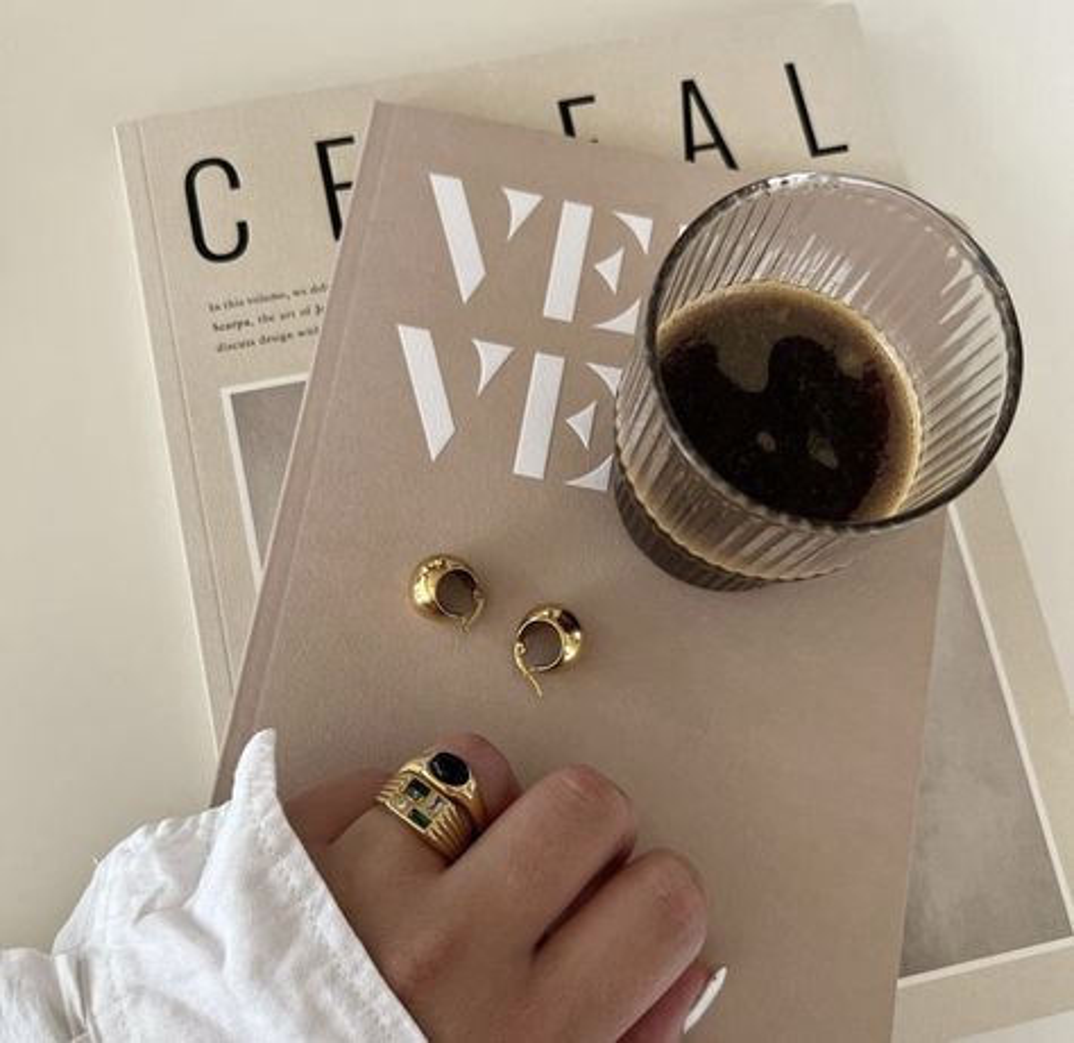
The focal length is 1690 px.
Of the gold ring at (438, 801) and the spot at pixel (66, 404), the one in front from the camera's view is the gold ring at (438, 801).
distance from the gold ring at (438, 801) to the chunky gold hoop earring at (563, 642) is roughly 5.4 cm
The distance from the camera to the chunky gold hoop earring at (563, 642) is 38.7 cm.
